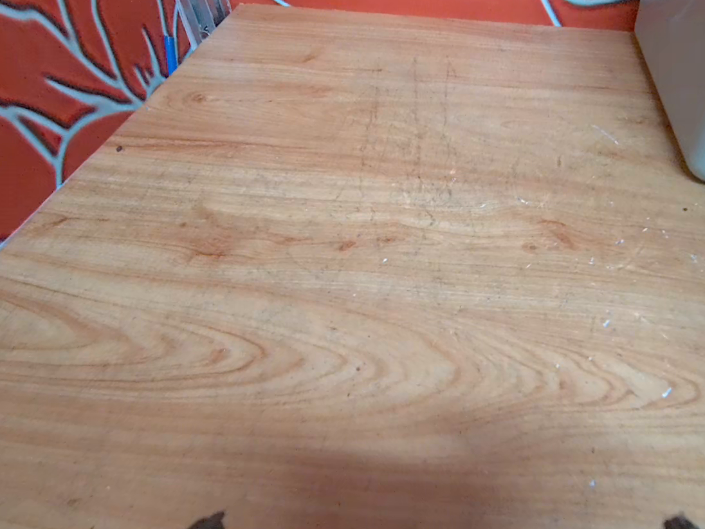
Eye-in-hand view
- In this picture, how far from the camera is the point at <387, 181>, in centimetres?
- 26.2 cm
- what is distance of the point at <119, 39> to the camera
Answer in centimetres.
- 38.6 cm
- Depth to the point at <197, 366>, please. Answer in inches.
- 7.9 in
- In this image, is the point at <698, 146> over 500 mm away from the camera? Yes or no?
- no
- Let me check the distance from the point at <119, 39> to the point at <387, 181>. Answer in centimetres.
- 25.9 cm
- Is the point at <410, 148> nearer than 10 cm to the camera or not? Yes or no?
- no
